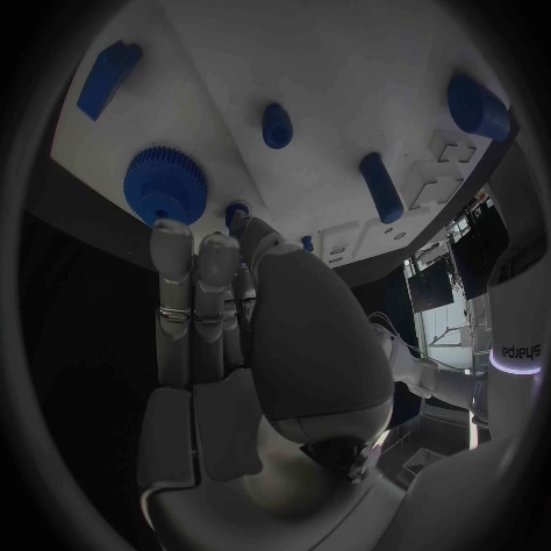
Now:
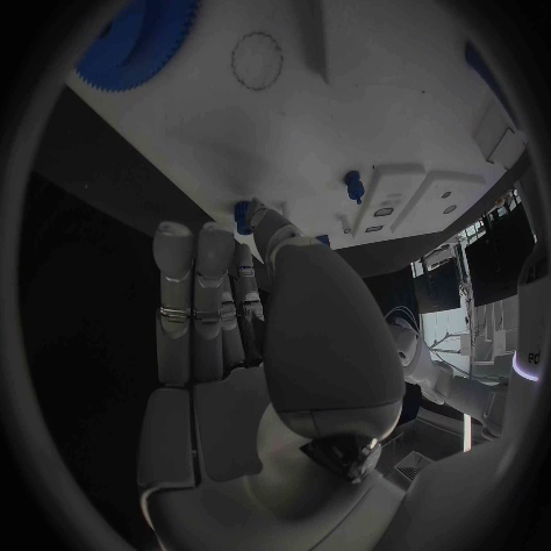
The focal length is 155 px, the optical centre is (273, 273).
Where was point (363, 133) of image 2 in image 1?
[304, 219]
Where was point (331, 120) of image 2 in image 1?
[283, 220]
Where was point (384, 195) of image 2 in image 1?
[333, 243]
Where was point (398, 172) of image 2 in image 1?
[337, 230]
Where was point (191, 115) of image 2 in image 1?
[206, 229]
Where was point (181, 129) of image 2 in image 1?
[201, 234]
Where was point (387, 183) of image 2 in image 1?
[331, 237]
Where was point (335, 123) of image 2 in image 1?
[285, 221]
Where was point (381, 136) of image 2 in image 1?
[318, 217]
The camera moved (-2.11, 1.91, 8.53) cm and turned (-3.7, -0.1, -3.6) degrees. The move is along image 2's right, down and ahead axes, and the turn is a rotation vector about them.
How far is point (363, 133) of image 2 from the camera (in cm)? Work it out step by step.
Same point in image 1: (304, 219)
Lens distortion: too large to triangulate
Depth by eye ≈ 7.7 cm
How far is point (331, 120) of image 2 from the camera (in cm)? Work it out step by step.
Same point in image 1: (283, 220)
Lens distortion: too large to triangulate
Depth by eye ≈ 7.2 cm
